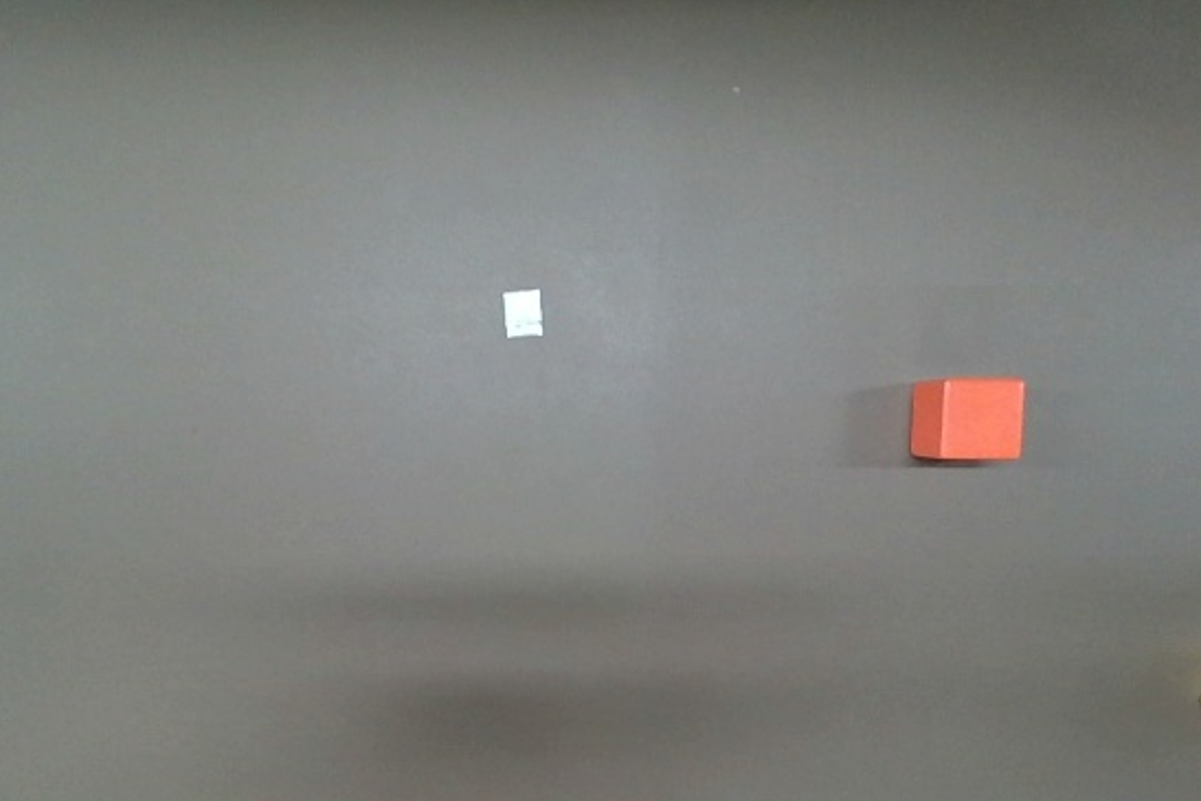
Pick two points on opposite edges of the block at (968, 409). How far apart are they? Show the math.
Actual span ~ 5.0 cm
Edges: (968, 378), (968, 459)
Span in the image = 459 - 378 = 81 px
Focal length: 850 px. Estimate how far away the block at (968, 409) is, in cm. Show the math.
Depth = focal length * actual span / span in the image = 850 * 5.0 / 81 = 52.5 cm
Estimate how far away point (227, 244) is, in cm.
55.9
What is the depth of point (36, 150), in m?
0.554
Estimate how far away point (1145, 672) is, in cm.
58.4
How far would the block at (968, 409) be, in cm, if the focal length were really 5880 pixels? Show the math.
Depth = focal length * actual span / span in the image = 5880 * 5.0 / 81 = 363.0 cm
